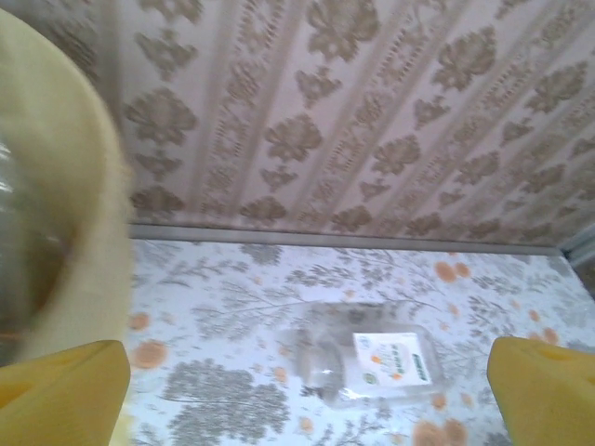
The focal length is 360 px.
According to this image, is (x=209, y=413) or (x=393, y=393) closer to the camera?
(x=209, y=413)

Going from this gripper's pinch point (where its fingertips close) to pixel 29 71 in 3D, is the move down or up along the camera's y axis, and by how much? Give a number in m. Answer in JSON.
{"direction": "up", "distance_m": 0.111}

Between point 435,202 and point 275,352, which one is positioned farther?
point 435,202

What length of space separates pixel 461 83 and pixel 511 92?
0.071m

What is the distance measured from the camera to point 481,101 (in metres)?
0.413

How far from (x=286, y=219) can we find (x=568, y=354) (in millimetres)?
465

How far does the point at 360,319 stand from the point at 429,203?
21.5cm

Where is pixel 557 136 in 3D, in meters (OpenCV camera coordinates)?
(0.348, -0.119, 0.486)

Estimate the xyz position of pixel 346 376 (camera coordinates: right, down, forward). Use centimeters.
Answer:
(4.8, 16.1, 37.9)

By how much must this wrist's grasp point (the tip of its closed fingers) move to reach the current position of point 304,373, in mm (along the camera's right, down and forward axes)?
(3, 138, 323)

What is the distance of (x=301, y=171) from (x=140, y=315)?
25.1 centimetres

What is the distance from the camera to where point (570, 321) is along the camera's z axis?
0.633 meters

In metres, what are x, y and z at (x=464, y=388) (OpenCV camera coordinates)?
(0.219, 0.221, 0.479)

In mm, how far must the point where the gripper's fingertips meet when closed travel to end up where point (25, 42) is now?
195

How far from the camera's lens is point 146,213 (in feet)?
1.543

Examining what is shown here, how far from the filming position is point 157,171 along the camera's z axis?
41.6 centimetres

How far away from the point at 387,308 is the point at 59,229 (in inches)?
16.19

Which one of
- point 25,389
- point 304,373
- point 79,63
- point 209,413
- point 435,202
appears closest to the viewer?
point 25,389

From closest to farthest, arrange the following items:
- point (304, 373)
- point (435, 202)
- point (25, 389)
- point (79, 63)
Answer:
point (25, 389) → point (79, 63) → point (304, 373) → point (435, 202)

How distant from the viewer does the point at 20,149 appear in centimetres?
21.5

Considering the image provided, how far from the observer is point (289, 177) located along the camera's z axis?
46.3 cm

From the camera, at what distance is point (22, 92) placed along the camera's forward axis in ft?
0.626

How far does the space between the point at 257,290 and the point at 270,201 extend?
121 millimetres

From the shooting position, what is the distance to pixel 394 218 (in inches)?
22.97

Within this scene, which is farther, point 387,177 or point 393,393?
point 387,177

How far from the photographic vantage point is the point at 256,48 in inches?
12.56

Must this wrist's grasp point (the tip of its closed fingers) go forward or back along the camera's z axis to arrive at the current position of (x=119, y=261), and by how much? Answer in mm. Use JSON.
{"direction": "forward", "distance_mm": 25}
